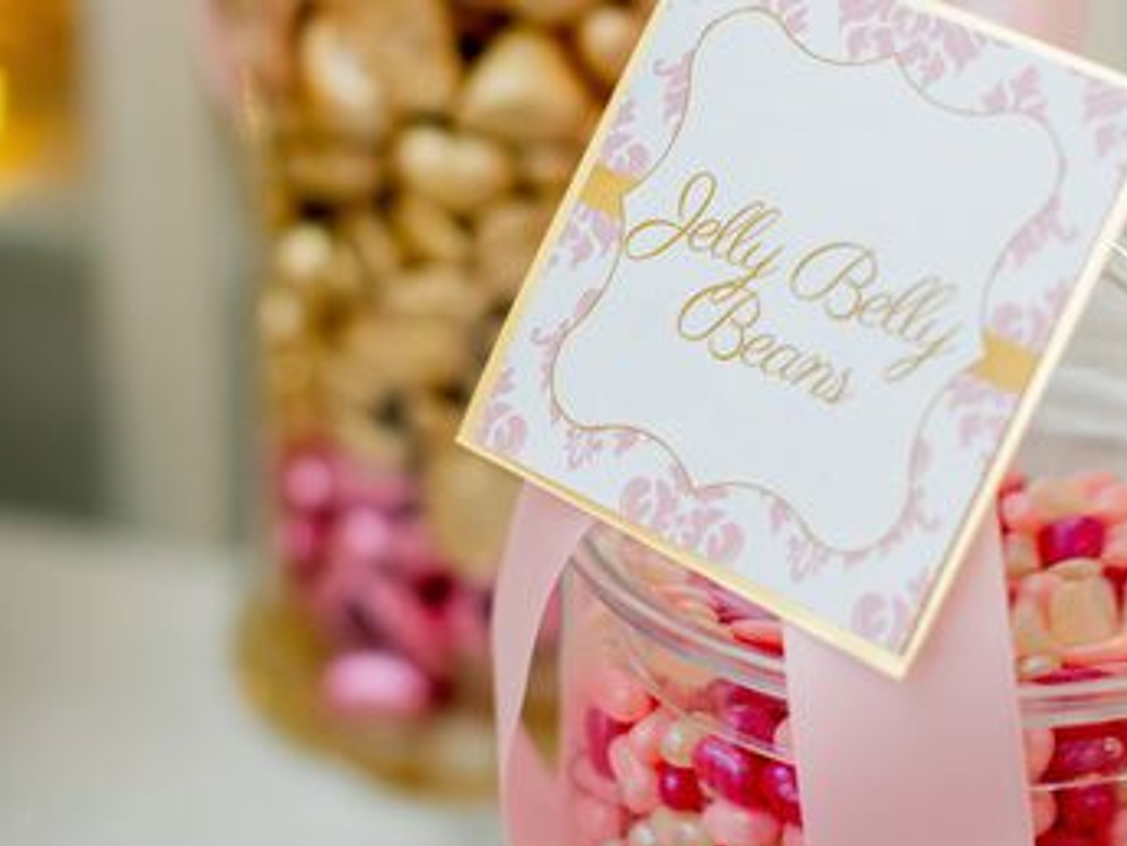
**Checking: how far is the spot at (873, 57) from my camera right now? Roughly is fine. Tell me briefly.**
The camera is 70 cm from the spot at (873, 57).

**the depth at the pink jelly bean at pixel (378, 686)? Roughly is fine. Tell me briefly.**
Estimated at 99 cm.

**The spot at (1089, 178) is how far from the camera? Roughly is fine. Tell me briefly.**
Close to 68 cm.

